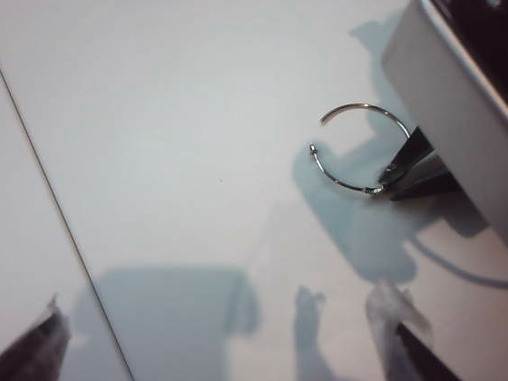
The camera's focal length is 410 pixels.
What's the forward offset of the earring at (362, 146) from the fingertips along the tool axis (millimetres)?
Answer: Something like 138 mm.
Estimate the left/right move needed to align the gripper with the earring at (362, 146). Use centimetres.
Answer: 6.4 cm to the right to line up with the earring at (362, 146).
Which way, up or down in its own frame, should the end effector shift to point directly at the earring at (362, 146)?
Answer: For pointing at the earring at (362, 146), the required vertical shift in the end effector's frame is down.
